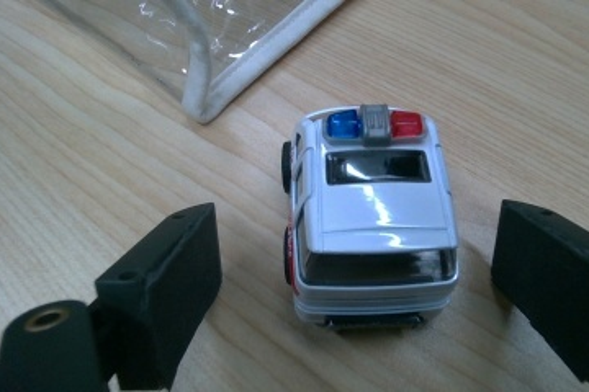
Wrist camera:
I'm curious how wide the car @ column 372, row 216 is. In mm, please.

36 mm

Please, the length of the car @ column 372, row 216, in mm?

54 mm

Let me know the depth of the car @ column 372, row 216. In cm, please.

7.7 cm

